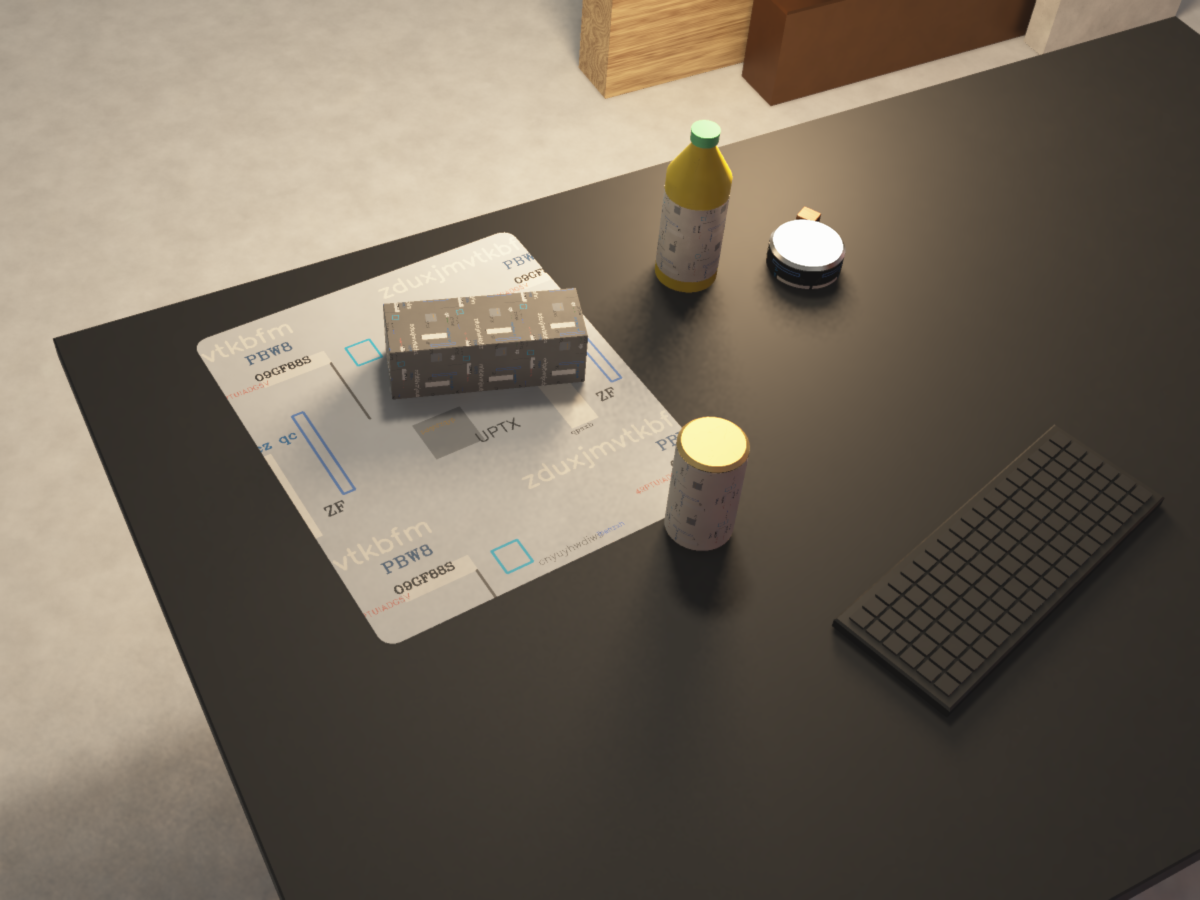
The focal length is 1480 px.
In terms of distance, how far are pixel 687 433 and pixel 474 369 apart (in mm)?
267

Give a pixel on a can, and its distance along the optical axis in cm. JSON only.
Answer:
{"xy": [805, 254], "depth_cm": 163.2}

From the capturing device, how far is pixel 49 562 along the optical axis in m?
2.071

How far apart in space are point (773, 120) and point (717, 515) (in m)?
1.673

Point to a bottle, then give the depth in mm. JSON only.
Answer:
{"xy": [694, 212], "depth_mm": 1547}

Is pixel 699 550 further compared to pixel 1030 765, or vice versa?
pixel 699 550

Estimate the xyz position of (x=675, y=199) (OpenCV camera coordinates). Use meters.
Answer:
(0.079, -0.261, 1.547)

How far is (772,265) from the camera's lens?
5.400 ft

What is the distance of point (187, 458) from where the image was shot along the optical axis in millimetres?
1431

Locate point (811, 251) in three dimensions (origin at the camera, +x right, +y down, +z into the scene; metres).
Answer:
(0.233, -0.219, 1.636)

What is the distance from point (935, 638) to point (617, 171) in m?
1.577

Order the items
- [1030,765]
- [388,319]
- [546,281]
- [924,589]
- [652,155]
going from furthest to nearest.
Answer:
[652,155] > [546,281] > [388,319] > [924,589] > [1030,765]

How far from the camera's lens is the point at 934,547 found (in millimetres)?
1395

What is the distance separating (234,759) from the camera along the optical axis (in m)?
1.223

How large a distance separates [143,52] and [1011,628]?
2189 millimetres

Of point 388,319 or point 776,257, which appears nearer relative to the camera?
point 388,319

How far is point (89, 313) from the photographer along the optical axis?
94.36 inches

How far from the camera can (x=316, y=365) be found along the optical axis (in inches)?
59.94

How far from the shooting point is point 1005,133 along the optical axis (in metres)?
1.862
